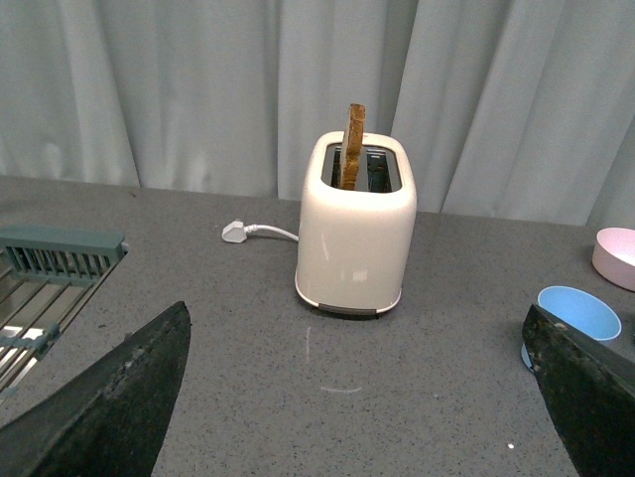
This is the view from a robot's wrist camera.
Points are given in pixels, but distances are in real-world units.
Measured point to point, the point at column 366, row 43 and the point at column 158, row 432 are 61.7 centimetres apart.
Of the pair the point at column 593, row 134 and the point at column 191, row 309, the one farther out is the point at column 593, row 134.
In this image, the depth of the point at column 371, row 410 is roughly 39.2 centimetres.
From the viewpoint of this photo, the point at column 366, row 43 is 58.8 centimetres away.
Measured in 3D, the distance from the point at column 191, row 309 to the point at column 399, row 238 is 26.8 centimetres.
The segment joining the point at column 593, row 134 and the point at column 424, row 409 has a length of 53.0 centimetres.
